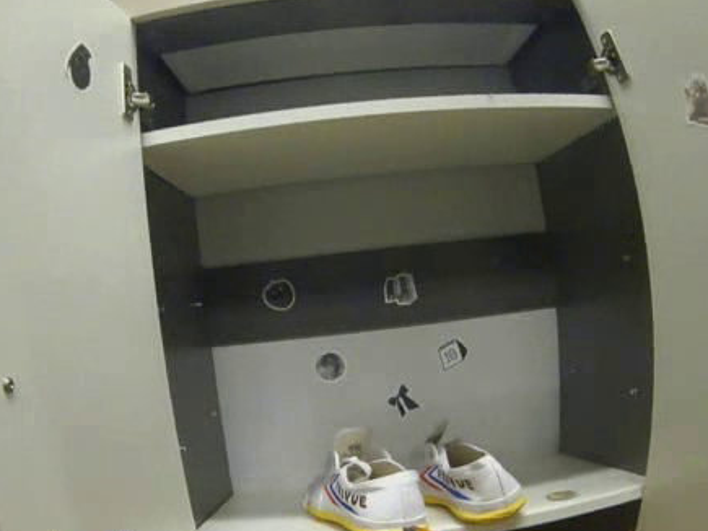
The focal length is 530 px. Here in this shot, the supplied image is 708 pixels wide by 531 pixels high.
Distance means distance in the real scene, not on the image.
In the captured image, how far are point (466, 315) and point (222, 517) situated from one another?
0.44 meters

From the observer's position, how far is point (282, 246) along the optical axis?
70.1 centimetres

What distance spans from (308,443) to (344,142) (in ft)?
1.51

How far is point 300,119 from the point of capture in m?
0.44

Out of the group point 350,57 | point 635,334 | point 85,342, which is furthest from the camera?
point 350,57

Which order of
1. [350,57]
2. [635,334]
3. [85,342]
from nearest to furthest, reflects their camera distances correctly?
[85,342]
[635,334]
[350,57]

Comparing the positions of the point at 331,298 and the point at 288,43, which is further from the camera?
the point at 331,298

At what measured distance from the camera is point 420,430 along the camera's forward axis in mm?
697

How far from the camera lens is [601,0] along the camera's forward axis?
1.391 feet

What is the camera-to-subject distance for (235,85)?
0.69m

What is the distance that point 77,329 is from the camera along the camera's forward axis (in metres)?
0.28

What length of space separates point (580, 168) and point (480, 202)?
168mm

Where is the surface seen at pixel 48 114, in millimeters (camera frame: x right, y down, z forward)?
(-183, -112, 269)

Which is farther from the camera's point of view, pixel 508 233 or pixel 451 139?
pixel 508 233

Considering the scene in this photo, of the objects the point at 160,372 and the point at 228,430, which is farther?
the point at 228,430

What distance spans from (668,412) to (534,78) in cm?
48.0

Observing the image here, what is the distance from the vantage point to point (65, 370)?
25.7 centimetres

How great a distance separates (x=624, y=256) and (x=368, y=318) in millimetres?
348

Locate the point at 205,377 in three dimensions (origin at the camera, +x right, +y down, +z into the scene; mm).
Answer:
(-186, 159, 624)

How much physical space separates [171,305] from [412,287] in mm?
327

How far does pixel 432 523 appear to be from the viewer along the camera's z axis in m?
0.42

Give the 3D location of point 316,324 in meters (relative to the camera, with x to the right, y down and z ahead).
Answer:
(-0.050, 0.091, 0.699)

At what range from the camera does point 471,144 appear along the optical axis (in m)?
0.58
